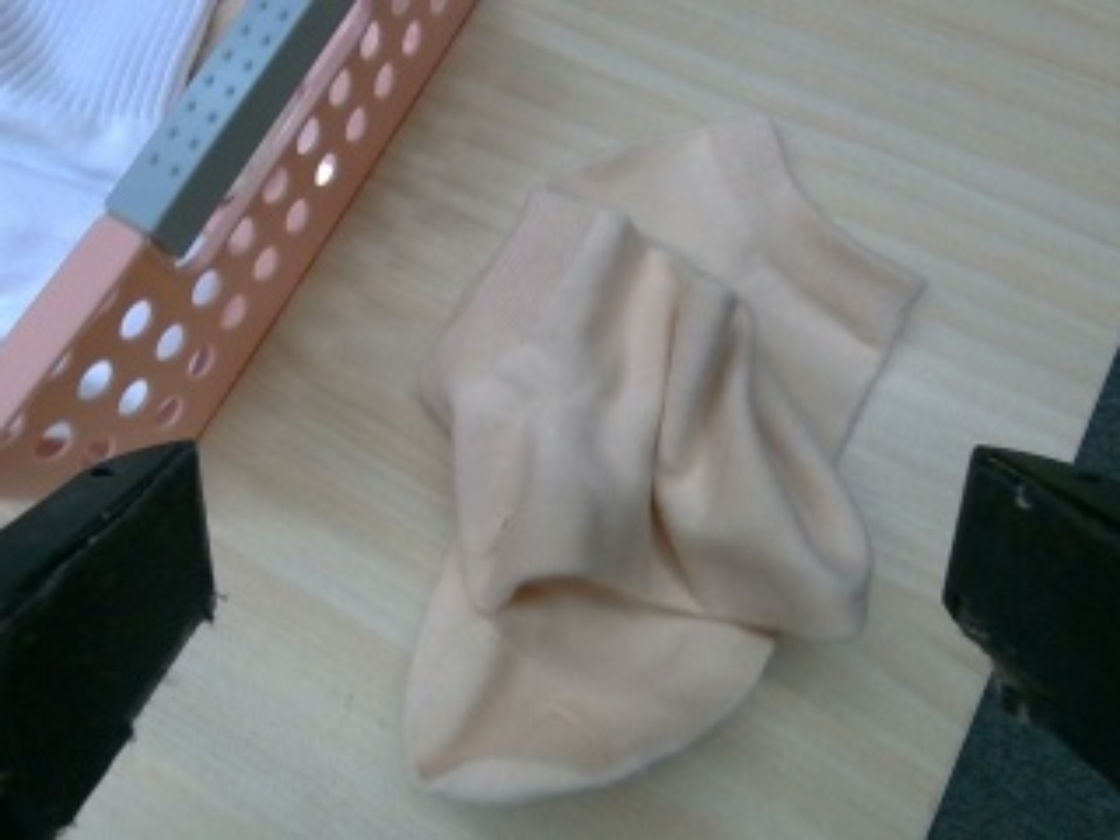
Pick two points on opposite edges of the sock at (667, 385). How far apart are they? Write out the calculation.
True size ≈ 16.5 cm
Edge pixels: (651, 762), (678, 136)
Size in the image = √((678 − 651)² + (762 − 136)²) = 627 px
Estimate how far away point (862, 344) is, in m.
0.196
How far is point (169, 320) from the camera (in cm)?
17.0
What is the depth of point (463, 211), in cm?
21.9
